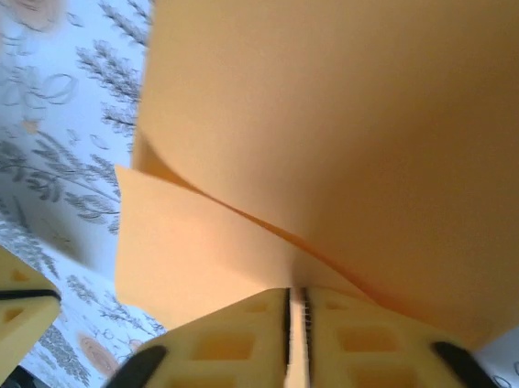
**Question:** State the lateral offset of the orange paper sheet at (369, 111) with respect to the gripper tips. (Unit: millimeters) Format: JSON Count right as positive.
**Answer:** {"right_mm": 13}

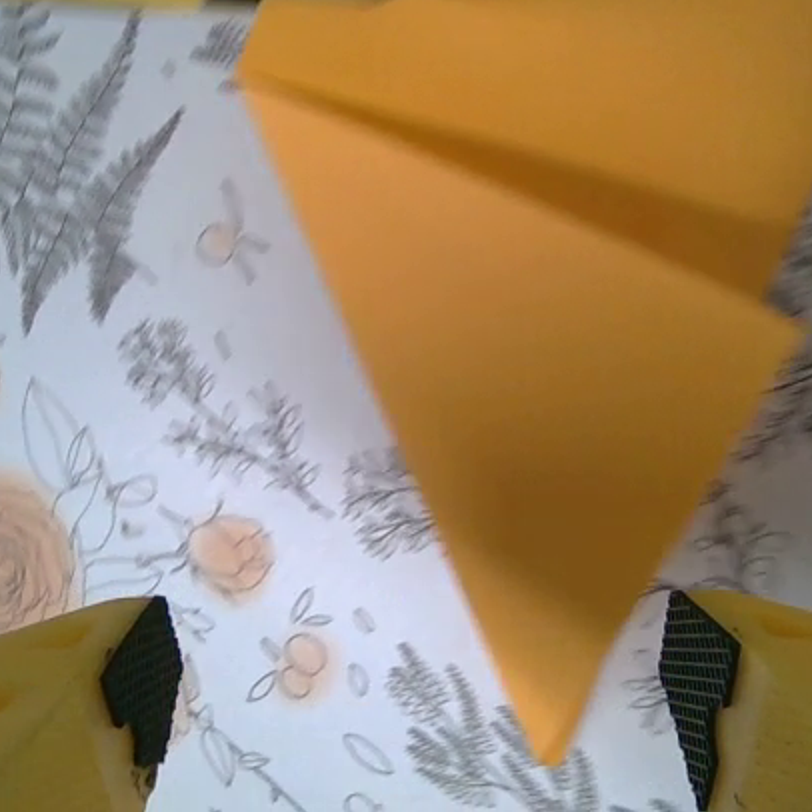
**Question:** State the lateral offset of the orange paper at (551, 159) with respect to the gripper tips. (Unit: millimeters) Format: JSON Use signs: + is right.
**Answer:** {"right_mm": 26}

